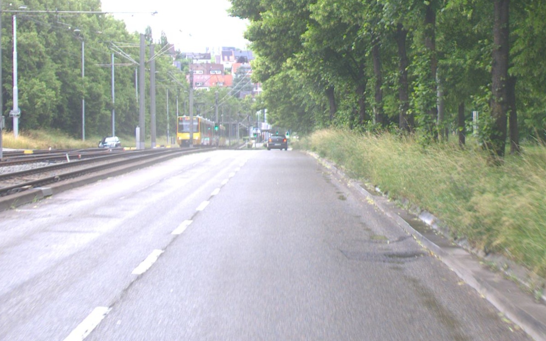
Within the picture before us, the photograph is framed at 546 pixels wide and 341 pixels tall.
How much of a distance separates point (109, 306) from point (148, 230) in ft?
30.2

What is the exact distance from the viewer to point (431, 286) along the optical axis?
15508mm

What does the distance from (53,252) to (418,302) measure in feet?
19.5

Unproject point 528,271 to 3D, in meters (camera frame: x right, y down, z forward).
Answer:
(2.32, 0.91, 14.27)

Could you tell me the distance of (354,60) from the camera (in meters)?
65.8

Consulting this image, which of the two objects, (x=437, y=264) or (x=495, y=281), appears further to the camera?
(x=437, y=264)

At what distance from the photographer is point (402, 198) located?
93.3ft

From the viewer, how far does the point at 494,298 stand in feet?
45.1

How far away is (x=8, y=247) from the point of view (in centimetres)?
1923

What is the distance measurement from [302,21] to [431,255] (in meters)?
40.1

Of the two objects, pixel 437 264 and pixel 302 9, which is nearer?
pixel 437 264

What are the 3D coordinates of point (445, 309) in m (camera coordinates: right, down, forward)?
(1.47, 1.18, 13.43)

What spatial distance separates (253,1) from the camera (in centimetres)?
5637

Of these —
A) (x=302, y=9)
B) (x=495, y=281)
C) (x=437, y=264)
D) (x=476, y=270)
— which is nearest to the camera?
(x=495, y=281)

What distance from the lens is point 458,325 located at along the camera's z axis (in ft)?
40.9

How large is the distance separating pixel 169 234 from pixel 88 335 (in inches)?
394

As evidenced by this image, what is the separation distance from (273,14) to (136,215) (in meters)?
32.1

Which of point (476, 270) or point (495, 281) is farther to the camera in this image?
point (476, 270)

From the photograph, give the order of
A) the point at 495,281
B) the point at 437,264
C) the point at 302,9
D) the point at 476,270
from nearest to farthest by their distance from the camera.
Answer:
the point at 495,281 < the point at 476,270 < the point at 437,264 < the point at 302,9

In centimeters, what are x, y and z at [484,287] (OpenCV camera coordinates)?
(196, 108, 1462)

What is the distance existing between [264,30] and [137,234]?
44.3 metres

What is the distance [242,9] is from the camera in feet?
187

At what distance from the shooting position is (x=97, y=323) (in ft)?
39.4
